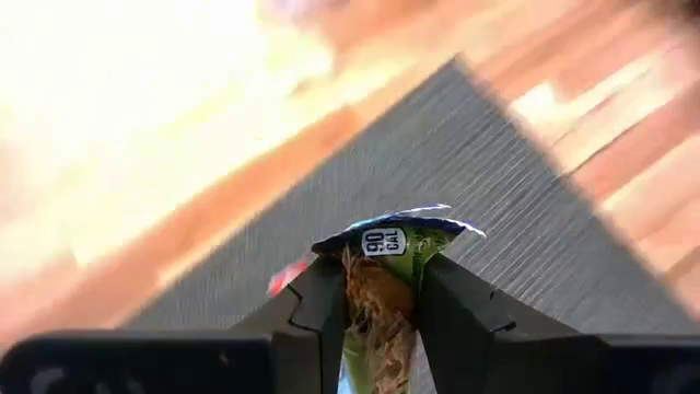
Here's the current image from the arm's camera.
Measure the straight-line distance from the green-wrapped bar near x=385, y=273 to the point at x=10, y=198. Measure in centimeters. Return JSON.
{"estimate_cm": 37.7}
The point at x=506, y=310: less than 4 centimetres from camera? Return JSON.
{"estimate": false}
Is the green-wrapped bar near x=385, y=273 farther from the camera than the point at x=275, y=142? Return JSON.
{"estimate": false}
What's the distance from my viewpoint to the point at x=455, y=162 in centimeters? Return JSON.
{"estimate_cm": 35.2}
Which sits further from the lens, the point at x=10, y=198 or the point at x=664, y=233? Return JSON.
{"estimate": "point at x=664, y=233"}
How long would a straight line from the point at x=506, y=310 to the point at x=664, y=233 be in centimeters? Return JSON.
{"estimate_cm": 42.2}
